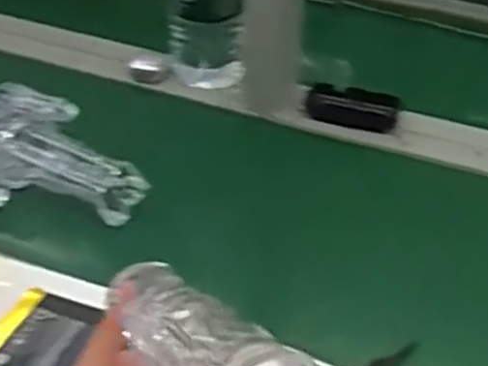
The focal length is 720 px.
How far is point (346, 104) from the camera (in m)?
0.836
